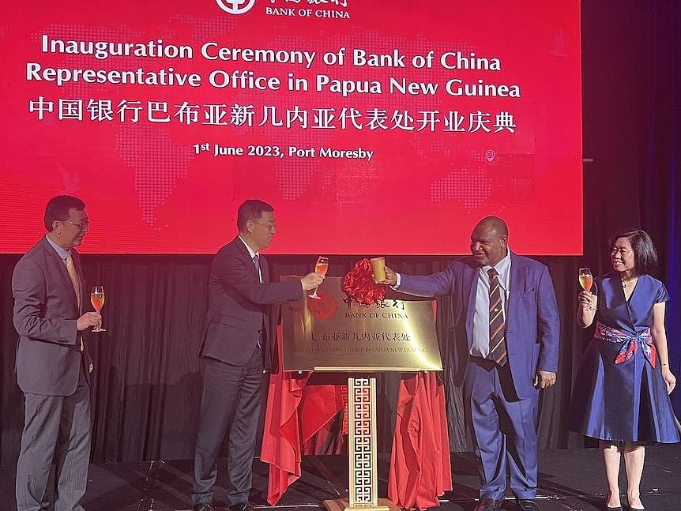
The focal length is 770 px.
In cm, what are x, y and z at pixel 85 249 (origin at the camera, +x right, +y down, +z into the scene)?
(-157, -4, 472)

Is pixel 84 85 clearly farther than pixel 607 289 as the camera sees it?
Yes

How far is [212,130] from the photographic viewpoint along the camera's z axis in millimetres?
4914

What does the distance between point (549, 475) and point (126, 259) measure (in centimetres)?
310

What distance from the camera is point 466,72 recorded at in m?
5.17

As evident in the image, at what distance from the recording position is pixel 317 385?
14.0ft

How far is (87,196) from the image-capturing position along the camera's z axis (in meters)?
4.75

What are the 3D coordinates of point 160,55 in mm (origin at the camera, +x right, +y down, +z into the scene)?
(-1141, -1269, 4879)

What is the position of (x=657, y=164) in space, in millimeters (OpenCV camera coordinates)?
(2410, -690, 5840)

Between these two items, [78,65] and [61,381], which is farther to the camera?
[78,65]

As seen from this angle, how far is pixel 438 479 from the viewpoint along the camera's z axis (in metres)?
4.02

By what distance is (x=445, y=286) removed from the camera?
164 inches

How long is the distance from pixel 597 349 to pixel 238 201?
2335 mm

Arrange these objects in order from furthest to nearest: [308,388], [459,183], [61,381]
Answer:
[459,183] → [308,388] → [61,381]

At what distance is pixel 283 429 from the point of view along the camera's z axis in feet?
13.1

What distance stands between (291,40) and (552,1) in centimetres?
184

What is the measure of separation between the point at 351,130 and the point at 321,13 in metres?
0.81

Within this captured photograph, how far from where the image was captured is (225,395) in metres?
3.90

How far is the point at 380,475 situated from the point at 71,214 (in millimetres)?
2517

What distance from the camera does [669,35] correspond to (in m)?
5.78

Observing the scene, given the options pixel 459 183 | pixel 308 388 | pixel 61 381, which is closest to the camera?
pixel 61 381

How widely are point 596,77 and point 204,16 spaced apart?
2.88 metres

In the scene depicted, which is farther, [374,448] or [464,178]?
[464,178]
